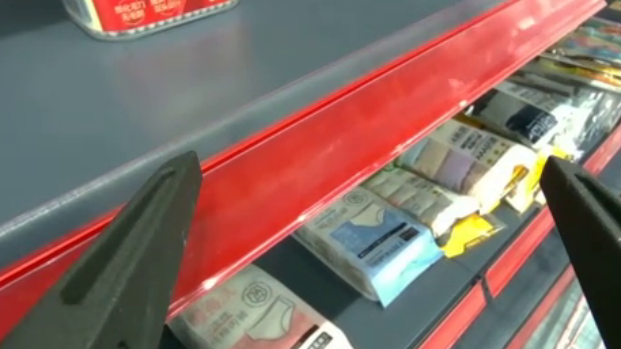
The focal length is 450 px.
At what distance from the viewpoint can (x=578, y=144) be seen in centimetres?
77.0

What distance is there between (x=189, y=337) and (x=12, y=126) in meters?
0.439

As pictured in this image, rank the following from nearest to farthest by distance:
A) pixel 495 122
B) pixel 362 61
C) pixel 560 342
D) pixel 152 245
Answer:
pixel 152 245 < pixel 362 61 < pixel 495 122 < pixel 560 342

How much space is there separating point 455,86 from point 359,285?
0.415 metres

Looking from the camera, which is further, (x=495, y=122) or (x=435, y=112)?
(x=495, y=122)

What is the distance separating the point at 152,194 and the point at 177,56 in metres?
0.116

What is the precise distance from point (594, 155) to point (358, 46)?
742 millimetres

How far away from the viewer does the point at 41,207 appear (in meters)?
0.142

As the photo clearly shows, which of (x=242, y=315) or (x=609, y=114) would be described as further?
(x=609, y=114)

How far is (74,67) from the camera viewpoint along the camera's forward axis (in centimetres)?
21.0

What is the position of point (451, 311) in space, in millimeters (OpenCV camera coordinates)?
(191, 185, 588)

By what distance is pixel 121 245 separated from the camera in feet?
0.316

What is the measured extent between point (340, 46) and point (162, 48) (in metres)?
0.085

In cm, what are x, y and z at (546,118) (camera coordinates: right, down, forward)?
(38.4, -9.1, 70.4)

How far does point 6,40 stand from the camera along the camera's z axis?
234 millimetres

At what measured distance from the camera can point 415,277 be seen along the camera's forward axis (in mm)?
607

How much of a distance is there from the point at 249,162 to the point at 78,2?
0.127 metres

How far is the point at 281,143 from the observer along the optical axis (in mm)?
176

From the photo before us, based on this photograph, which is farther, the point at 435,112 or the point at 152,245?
the point at 435,112

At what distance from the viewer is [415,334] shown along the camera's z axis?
0.565 metres

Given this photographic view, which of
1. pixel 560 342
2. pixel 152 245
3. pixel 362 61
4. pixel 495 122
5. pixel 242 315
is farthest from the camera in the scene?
pixel 560 342

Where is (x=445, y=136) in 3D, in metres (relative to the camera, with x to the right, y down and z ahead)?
(0.224, -0.063, 0.732)

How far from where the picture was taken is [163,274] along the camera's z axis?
0.105m
